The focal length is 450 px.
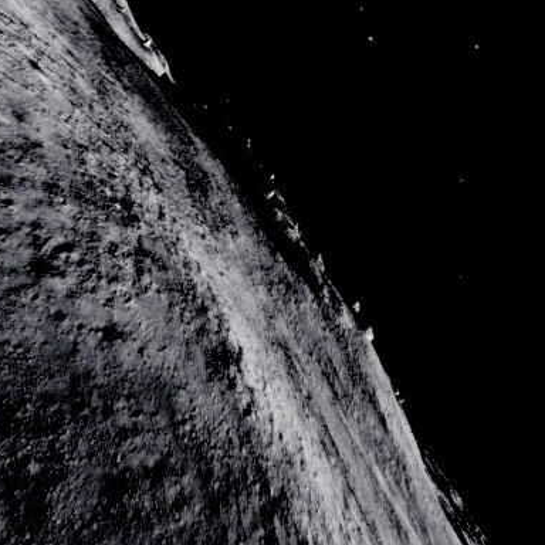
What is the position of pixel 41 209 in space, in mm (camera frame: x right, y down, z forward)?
(-8193, -2189, 15628)

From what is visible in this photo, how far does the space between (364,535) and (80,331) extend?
23409 millimetres

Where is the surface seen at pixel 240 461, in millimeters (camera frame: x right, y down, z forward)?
(-1263, 7271, 16637)

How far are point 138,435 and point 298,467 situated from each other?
1285 cm

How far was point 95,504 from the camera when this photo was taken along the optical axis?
30.7 feet

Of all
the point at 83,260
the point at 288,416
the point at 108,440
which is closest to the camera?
the point at 108,440

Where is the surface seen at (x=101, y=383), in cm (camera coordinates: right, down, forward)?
(-493, 321, 1234)

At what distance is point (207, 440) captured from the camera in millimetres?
15436

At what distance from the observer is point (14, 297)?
38.0 ft

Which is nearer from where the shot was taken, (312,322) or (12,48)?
(12,48)

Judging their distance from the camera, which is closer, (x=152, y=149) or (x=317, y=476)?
(x=317, y=476)

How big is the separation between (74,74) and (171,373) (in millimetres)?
28291

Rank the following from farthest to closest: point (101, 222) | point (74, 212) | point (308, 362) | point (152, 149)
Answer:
point (308, 362), point (152, 149), point (101, 222), point (74, 212)

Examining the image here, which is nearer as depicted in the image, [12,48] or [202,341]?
[202,341]

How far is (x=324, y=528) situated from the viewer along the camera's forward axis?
20056 millimetres

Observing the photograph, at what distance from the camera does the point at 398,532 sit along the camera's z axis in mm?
42623

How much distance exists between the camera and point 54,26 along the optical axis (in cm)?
4104

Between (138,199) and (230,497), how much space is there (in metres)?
19.2

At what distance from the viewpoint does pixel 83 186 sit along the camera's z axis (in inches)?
793

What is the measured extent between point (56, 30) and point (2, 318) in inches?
1526

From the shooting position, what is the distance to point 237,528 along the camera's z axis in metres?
13.4

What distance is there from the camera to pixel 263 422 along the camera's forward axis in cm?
2208

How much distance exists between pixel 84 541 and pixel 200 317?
15699 mm
